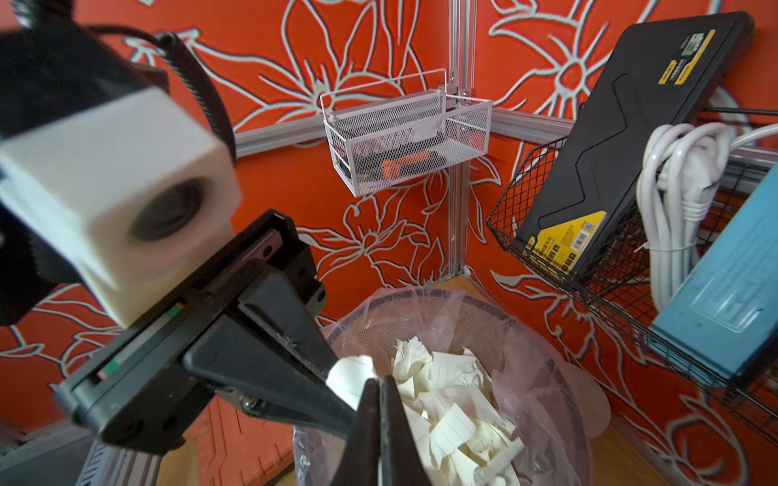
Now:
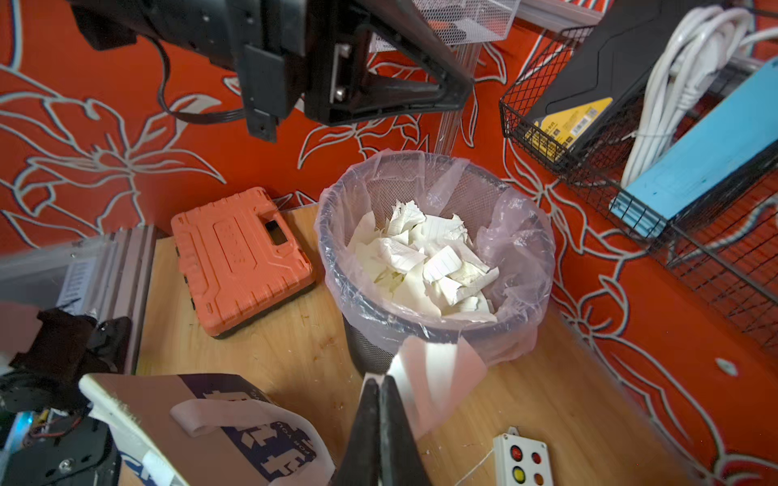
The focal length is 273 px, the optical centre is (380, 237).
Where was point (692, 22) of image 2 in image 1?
[662, 140]
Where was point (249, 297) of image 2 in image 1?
[255, 465]
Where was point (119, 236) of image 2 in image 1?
hidden
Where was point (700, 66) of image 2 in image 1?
[690, 181]
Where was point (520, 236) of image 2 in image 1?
[537, 395]
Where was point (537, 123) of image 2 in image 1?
[533, 239]
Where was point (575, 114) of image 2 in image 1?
[570, 228]
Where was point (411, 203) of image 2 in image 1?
[414, 339]
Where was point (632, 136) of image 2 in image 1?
[645, 248]
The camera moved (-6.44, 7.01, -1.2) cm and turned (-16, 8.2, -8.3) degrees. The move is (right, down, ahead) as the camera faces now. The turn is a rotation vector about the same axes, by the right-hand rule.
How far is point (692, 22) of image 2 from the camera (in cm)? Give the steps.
In image 1: (662, 140)
Lens distortion: small, but non-square pixels can throw off triangulation
Depth by eye ≈ 22.2 cm
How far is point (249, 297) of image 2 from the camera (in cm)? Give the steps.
In image 1: (255, 465)
Lens distortion: small, but non-square pixels can throw off triangulation
Depth by eye ≈ 44.5 cm
